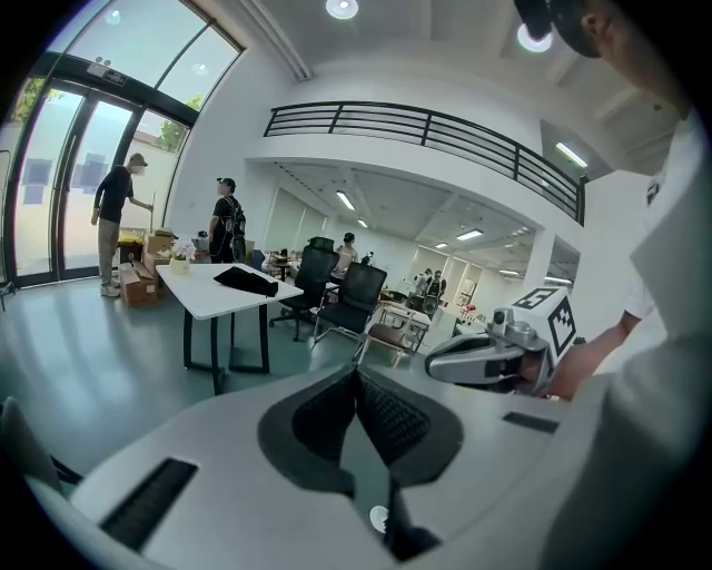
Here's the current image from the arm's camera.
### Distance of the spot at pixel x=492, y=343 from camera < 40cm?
yep

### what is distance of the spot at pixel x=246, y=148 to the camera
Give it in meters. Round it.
Roughly 2.45m from the viewpoint.

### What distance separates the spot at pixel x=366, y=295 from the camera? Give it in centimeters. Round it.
188cm or so.

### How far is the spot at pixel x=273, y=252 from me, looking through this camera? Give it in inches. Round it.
175in from the camera.

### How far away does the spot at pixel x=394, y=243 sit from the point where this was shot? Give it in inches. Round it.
Depth: 190in.

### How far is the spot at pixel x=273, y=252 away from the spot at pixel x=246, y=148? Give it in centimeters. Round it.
269cm or so.

